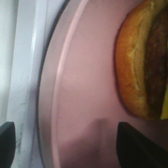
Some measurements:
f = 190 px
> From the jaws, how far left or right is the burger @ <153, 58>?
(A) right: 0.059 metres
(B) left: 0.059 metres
A
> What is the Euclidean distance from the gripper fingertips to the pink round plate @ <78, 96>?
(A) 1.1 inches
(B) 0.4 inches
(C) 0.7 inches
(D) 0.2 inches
A
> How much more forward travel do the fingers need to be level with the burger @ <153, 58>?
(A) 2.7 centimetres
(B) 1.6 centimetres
A
